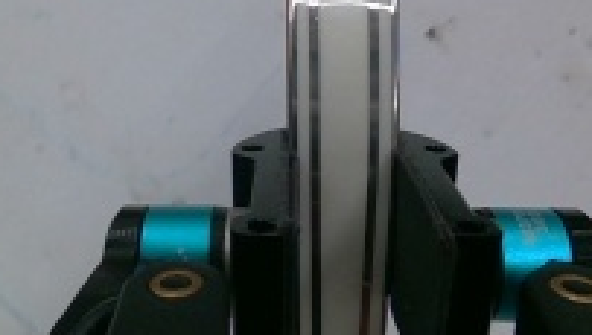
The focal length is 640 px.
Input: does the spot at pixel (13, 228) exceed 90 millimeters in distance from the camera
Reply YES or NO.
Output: YES
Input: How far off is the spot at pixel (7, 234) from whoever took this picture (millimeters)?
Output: Around 217 millimeters
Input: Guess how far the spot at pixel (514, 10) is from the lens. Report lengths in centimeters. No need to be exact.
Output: Around 24 centimeters
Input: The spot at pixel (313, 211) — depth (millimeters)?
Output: Around 94 millimeters
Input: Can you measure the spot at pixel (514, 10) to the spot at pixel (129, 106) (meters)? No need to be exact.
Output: Around 0.15 meters
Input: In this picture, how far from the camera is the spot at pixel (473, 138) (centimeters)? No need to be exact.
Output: Around 23 centimeters
